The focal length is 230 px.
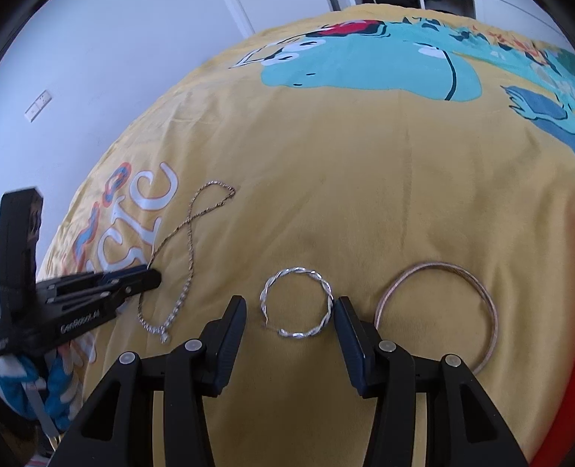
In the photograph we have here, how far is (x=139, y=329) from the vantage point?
0.462ft

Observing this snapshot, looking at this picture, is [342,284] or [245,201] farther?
[245,201]

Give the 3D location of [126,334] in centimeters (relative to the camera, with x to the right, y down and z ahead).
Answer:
(-13.4, 8.1, 14.2)

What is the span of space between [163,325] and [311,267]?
111 mm

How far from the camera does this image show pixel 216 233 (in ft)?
0.526

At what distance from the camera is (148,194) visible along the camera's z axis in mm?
221

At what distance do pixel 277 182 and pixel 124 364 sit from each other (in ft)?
0.472

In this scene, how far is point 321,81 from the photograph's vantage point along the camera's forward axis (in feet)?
0.733

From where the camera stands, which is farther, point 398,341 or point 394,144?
point 394,144

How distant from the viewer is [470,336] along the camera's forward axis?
0.077 m

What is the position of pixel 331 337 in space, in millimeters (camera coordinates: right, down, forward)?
(22, 51, 104)

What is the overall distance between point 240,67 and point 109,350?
50.2 centimetres

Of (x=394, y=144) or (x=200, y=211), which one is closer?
(x=394, y=144)

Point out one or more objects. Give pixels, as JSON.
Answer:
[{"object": "larger plain gold bangle", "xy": [438, 313]}, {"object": "twisted silver bangle", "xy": [295, 301]}]

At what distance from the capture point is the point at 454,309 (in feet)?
0.286

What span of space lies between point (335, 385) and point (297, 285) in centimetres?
5.7

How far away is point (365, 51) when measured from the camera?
0.252 m

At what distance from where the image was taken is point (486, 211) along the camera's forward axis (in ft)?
0.326
